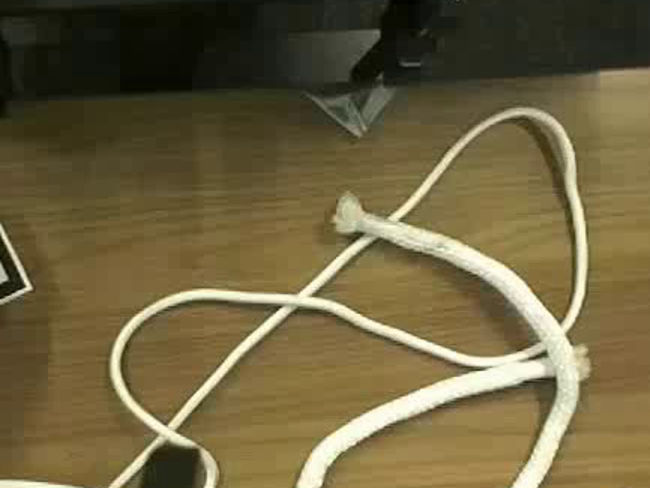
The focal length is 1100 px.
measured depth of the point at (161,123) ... 679 mm
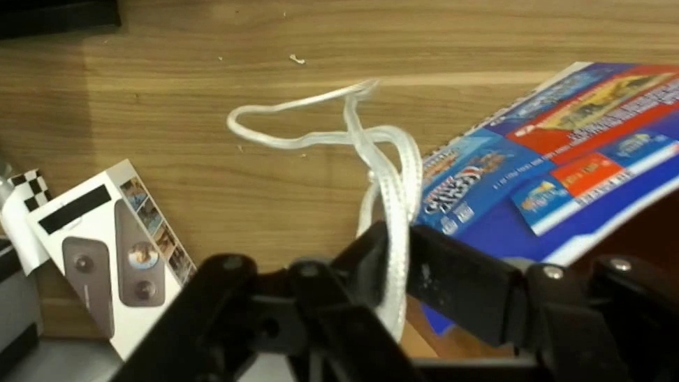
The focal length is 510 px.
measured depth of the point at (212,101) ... 550 mm
